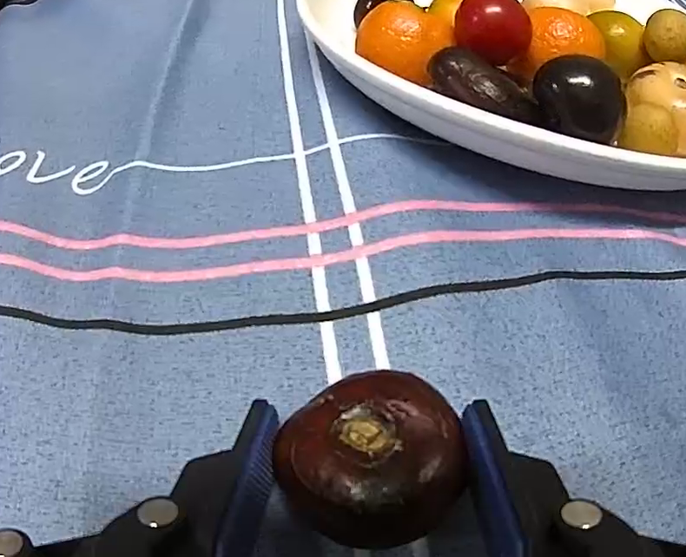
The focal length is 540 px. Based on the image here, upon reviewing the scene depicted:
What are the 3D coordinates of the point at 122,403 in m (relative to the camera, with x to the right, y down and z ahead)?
(-0.057, 0.032, 0.128)

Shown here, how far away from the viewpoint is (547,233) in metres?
0.172

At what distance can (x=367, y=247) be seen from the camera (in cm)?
16.5

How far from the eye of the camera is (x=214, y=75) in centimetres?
23.2

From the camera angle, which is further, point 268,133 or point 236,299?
point 268,133

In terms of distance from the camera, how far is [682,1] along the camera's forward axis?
32.7cm

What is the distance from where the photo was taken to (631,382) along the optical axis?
134 millimetres

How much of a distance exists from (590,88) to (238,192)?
0.404 ft

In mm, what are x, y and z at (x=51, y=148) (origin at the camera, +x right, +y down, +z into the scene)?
(-123, -54, 196)

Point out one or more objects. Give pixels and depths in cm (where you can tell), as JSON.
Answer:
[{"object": "white oval dish", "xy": [333, 25]}, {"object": "table", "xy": [21, 333], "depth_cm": 13.8}, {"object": "dark brown fruit", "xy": [370, 457], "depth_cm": 10.5}]

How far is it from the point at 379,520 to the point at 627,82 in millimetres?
225

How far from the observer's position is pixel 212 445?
123 mm

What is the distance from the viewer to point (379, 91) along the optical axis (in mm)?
182

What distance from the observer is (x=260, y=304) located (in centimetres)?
15.1

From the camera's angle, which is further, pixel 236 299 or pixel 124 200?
pixel 124 200

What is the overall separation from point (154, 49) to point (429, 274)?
0.648ft

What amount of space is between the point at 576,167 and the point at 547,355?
2.47 inches
